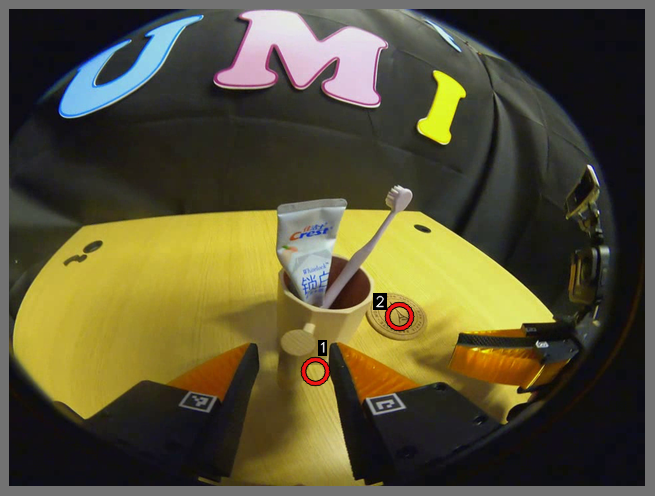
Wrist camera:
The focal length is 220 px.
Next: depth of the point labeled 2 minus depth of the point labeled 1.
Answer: Approx. 0.091 m.
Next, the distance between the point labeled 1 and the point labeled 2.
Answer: Approx. 0.147 m.
